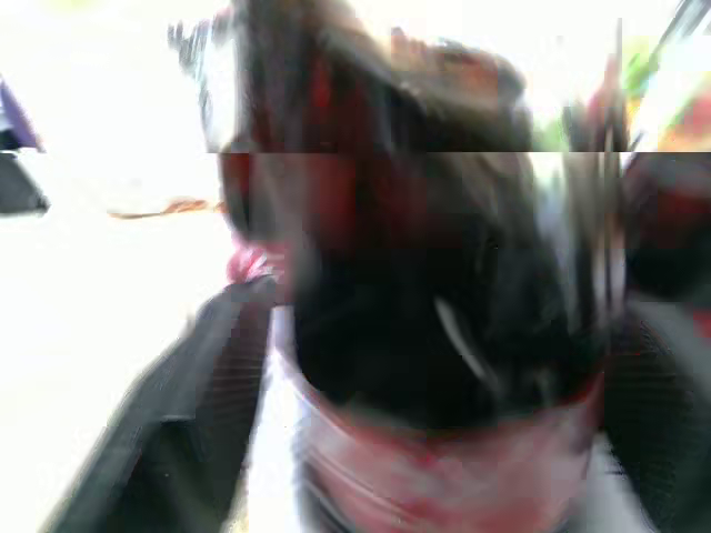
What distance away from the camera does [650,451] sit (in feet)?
0.224

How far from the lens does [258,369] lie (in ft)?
0.258

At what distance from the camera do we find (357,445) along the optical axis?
7.3cm

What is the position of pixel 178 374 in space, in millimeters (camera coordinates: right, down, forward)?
(-25, 16, 63)

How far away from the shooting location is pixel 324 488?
0.261ft

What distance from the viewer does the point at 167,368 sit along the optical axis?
0.064m

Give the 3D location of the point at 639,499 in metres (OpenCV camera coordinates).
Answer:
(0.047, 0.038, 0.070)

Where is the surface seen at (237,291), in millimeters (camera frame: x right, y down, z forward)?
(-20, 5, 79)

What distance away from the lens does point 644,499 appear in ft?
0.226

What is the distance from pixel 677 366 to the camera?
64 mm

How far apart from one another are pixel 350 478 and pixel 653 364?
53 mm

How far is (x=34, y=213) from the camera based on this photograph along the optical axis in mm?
129

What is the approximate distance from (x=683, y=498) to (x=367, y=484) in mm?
47

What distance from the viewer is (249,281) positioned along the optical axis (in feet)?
0.273
